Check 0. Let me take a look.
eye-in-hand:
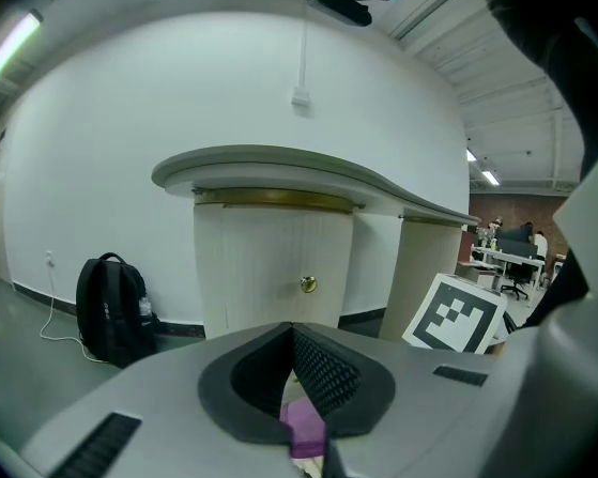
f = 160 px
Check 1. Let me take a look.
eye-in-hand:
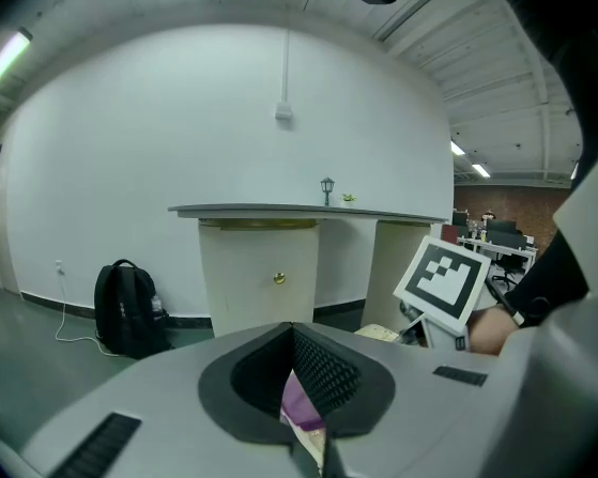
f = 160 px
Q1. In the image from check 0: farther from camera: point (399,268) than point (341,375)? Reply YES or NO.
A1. YES

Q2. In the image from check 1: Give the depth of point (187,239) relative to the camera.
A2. about 76.3 cm

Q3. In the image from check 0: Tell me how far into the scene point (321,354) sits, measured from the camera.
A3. about 7.4 cm

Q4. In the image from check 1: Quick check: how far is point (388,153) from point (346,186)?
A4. about 47.2 cm

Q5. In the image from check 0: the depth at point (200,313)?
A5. about 71.2 cm

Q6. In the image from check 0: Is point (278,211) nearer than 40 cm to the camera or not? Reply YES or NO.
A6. YES

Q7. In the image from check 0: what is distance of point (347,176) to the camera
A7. about 18.7 cm

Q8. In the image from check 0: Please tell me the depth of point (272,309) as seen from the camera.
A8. about 24.4 cm

